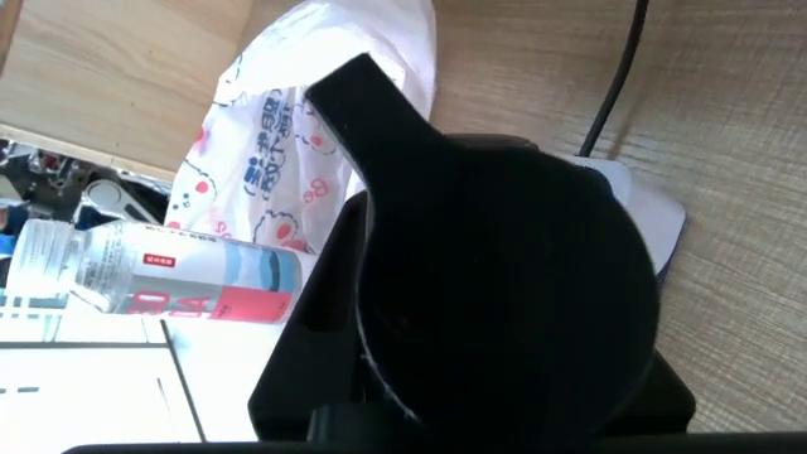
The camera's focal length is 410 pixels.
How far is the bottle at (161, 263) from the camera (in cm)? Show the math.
Real size ≈ 5.2 cm
Edge pixels: (154, 315), (167, 229)
Size in the image = √((167 - 154)² + (315 - 229)²) = 87 px
Distance from the camera = focal length · real size / size in the image = 410 · 5.2 / 87 = 24.5 cm
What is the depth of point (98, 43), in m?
0.565
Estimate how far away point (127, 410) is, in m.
2.120
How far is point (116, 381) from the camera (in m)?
2.235
